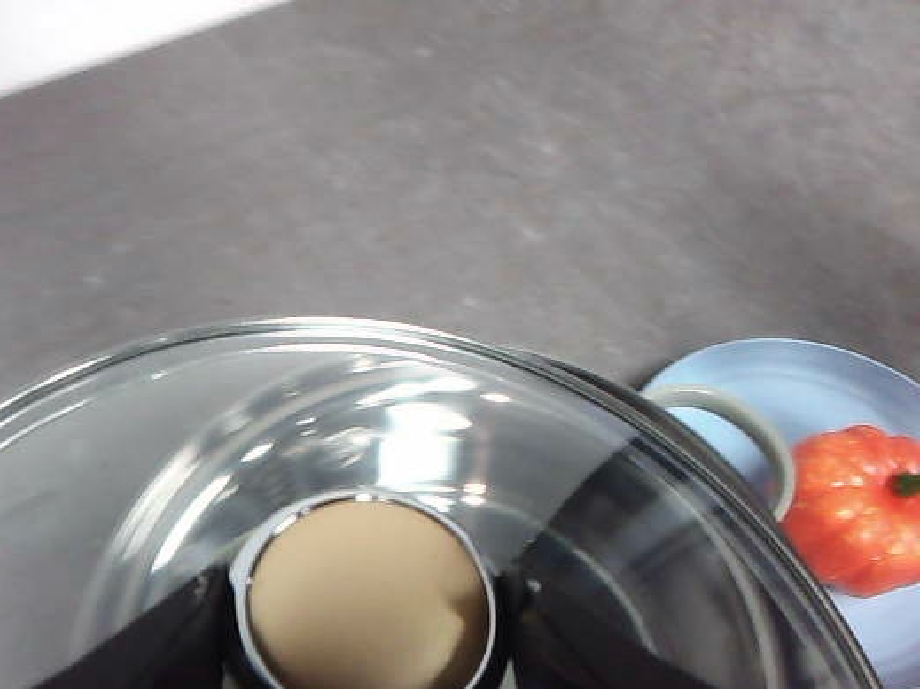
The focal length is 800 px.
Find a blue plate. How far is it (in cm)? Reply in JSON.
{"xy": [779, 381], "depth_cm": 47.7}
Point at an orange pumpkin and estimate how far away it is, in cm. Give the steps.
Pixel: (857, 505)
Endpoints: (850, 427), (850, 594)
Size in the image = 594 − 427 = 167 px
Actual size ≈ 8.0 cm
Depth = focal length × actual size ÷ size in the image = 800 × 8.0 ÷ 167 = 38.3 cm
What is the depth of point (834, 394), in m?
0.47
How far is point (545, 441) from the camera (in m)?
0.19
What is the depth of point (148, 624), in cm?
10.7
